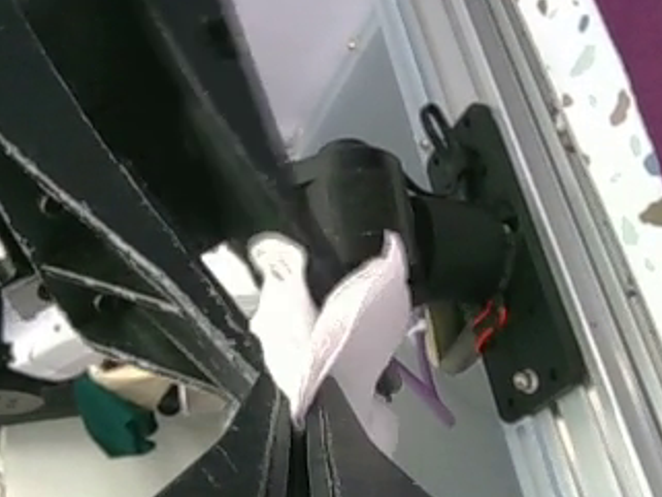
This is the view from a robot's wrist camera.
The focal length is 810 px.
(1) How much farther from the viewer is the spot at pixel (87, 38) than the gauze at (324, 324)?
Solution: 2.6 centimetres
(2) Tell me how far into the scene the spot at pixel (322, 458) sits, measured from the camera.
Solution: 9.9 centimetres
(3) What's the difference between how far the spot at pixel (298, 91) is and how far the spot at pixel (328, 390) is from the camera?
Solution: 65.2 centimetres
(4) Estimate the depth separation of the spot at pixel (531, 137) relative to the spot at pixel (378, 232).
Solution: 7.4 centimetres
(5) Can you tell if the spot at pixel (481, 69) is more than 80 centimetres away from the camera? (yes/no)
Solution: no
